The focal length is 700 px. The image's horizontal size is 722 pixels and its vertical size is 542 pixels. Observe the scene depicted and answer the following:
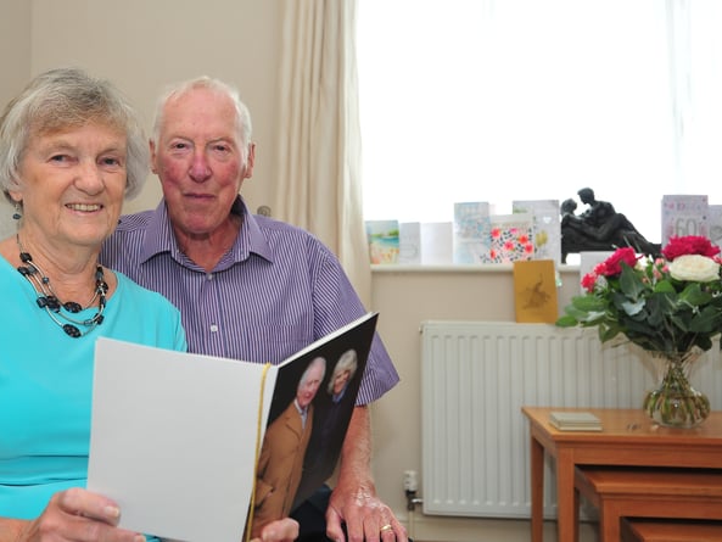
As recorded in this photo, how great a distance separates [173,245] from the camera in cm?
147

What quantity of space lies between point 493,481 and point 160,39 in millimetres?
2121

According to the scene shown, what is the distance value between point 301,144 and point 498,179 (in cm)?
77

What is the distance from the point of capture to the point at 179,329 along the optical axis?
1.20 meters

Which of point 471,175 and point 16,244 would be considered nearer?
point 16,244

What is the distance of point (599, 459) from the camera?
1.93 m

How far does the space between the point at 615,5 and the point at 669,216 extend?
0.84 metres

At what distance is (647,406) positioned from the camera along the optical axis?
2083 mm

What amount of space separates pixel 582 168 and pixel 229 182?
164cm

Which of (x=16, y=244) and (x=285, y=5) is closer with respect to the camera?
(x=16, y=244)

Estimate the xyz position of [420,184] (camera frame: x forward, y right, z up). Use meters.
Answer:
(2.75, 0.23, 0.34)

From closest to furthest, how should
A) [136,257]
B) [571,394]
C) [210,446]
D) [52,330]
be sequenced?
[210,446] → [52,330] → [136,257] → [571,394]

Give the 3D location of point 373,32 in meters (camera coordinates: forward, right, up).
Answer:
(2.77, 0.05, 0.94)

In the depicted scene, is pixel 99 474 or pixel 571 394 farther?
pixel 571 394

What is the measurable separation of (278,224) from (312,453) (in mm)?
736

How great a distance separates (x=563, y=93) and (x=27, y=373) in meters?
2.28

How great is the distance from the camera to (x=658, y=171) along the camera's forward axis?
8.73ft

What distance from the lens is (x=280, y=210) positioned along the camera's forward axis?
2.57m

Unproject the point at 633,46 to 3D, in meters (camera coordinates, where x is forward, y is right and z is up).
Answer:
(2.67, 1.03, 0.85)

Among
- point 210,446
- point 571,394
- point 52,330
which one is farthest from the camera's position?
point 571,394

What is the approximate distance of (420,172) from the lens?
9.01 ft

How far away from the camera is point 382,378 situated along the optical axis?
1.50 m

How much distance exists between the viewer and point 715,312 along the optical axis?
191cm
